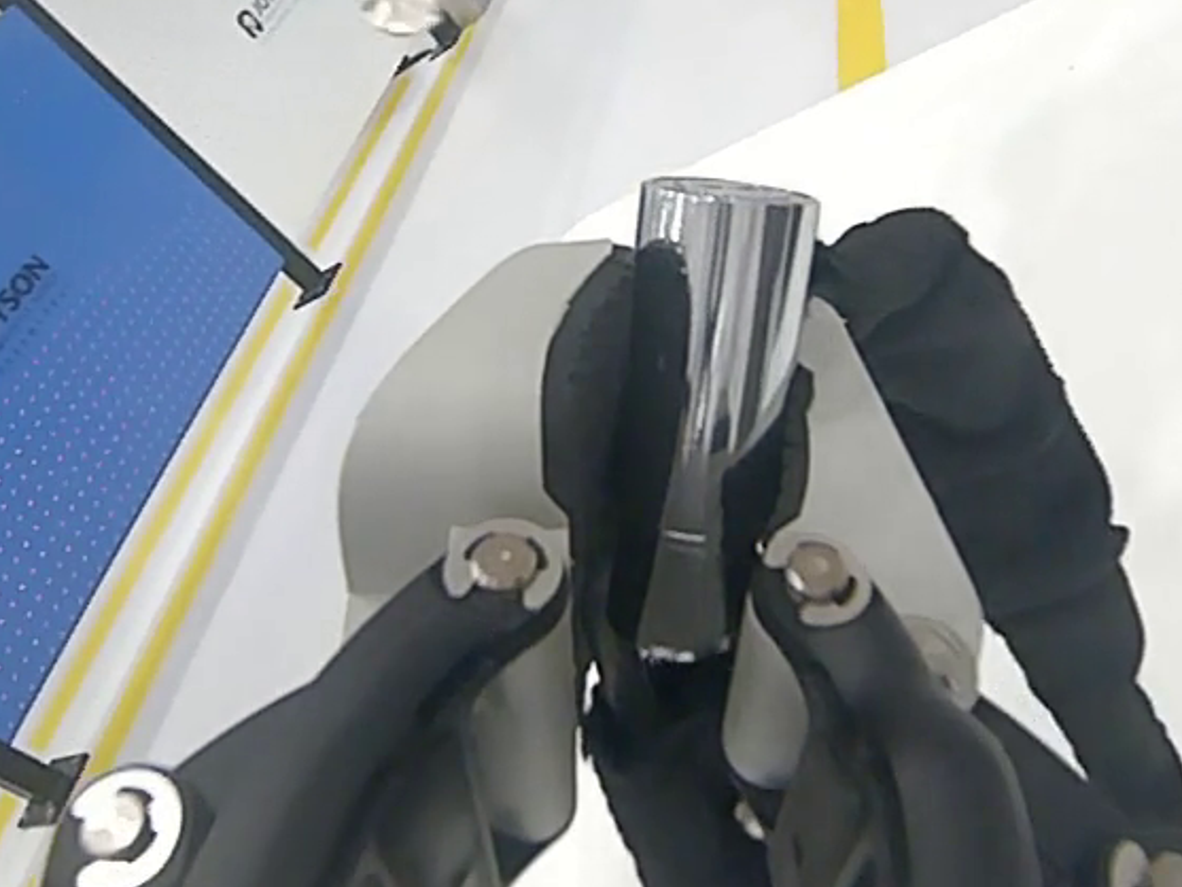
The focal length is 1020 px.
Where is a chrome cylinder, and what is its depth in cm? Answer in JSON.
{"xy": [733, 353], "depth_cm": 10.0}
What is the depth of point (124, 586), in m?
2.346
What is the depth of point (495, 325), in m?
0.099
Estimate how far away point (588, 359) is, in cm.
9.8
